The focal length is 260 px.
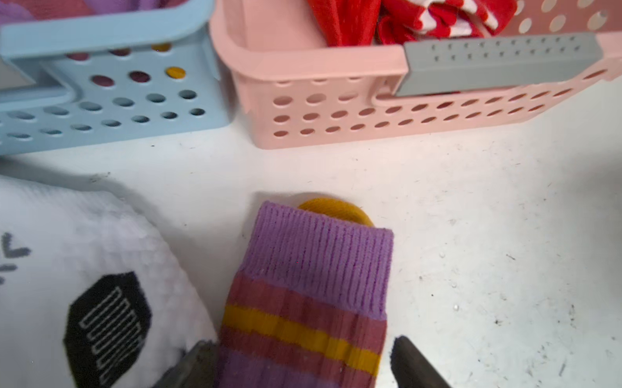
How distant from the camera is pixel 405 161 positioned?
0.179 m

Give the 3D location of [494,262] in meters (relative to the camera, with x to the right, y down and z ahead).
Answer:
(0.113, 0.040, 0.168)

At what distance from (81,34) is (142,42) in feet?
0.057

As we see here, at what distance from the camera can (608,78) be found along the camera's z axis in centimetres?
15.0

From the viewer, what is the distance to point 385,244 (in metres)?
0.127

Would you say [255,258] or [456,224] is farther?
[456,224]

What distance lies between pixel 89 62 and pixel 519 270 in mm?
241

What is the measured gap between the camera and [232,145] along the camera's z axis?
0.166m

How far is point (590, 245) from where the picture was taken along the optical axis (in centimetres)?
17.9

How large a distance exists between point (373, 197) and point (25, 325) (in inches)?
7.56

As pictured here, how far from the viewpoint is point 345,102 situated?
0.409 feet

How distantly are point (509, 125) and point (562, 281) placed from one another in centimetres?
10.2

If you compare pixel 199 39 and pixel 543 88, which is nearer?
pixel 199 39

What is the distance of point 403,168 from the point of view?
0.177m

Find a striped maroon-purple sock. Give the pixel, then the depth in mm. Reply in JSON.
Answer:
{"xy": [303, 296], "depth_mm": 132}

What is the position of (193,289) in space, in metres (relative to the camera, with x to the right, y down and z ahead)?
(-0.057, 0.044, 0.124)

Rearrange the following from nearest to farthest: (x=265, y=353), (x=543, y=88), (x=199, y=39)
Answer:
(x=199, y=39), (x=265, y=353), (x=543, y=88)

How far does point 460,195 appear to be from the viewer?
0.581 ft
